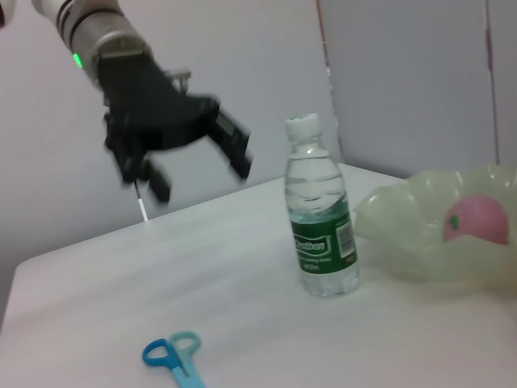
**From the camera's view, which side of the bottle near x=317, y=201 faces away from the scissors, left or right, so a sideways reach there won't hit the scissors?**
Right

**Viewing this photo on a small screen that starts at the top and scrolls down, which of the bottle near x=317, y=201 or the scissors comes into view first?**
The bottle

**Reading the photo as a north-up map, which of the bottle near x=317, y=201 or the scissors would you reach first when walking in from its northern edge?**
The bottle

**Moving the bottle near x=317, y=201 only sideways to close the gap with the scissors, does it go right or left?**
Left

